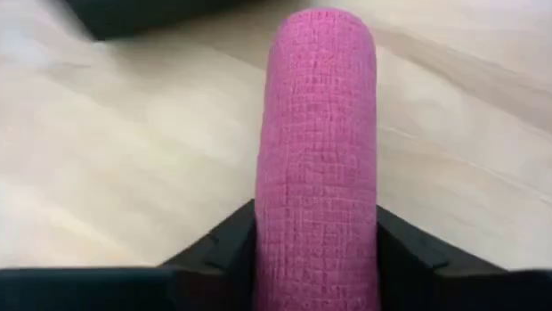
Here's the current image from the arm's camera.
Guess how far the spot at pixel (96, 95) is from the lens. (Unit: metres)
0.14 metres
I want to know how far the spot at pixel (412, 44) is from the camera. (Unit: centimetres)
14 centimetres
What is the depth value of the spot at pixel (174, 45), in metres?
0.15 metres
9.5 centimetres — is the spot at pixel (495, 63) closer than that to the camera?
No
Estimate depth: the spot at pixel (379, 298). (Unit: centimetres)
8 centimetres
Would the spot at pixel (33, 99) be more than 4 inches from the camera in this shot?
Yes
